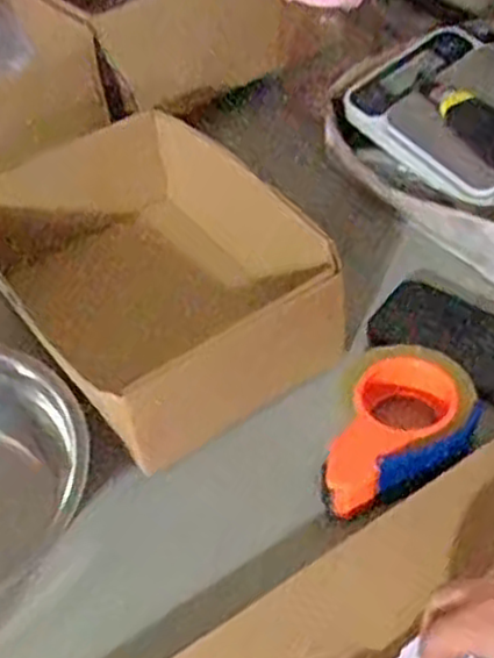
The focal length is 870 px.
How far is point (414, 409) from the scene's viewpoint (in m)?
0.696

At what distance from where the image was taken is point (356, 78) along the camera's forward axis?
0.935 meters

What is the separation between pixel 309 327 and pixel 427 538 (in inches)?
7.93

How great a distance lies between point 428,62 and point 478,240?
0.203m

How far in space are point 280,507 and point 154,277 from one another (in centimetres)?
23.1

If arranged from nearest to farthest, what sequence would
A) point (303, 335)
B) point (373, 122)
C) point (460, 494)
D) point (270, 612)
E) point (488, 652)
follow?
point (488, 652)
point (270, 612)
point (460, 494)
point (303, 335)
point (373, 122)

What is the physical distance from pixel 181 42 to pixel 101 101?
217 millimetres

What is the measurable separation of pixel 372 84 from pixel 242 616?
552 millimetres

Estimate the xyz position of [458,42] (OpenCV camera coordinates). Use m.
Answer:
(0.210, -0.282, 0.885)

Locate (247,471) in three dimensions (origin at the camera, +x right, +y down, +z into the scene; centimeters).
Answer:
(0.0, 12.1, 73.4)

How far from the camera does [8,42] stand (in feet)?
3.637

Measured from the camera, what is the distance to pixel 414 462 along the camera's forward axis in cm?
65.2

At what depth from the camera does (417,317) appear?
30.60 inches

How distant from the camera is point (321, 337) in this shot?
2.374 ft

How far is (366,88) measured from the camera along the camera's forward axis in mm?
885

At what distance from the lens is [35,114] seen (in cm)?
99.1

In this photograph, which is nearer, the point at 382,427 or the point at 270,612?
the point at 270,612

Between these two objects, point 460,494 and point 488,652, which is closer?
point 488,652

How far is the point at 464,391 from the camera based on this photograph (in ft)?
2.251

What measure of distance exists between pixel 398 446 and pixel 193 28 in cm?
70.8

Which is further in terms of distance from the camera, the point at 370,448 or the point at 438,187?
the point at 438,187

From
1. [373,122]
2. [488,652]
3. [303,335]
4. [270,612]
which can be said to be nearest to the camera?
[488,652]

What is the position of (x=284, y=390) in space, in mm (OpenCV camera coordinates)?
(32, 52, 732)
